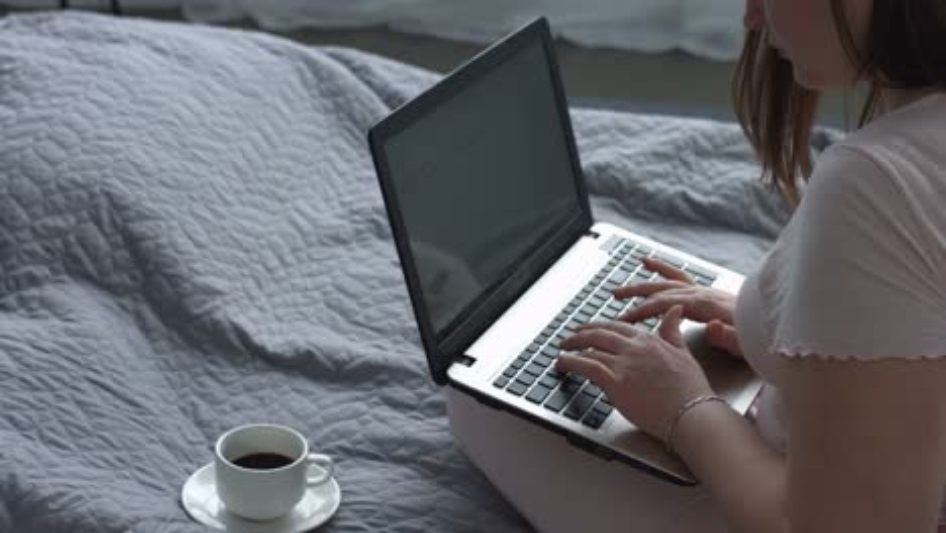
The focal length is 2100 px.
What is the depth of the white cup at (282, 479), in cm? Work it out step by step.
Edges: (214, 471), (333, 471)
True size ≈ 10.8 cm
Apparent size = 333 - 214 = 119 px
Depth = focal length * true size / apparent size = 2100 * 10.8 / 119 = 190.6 cm
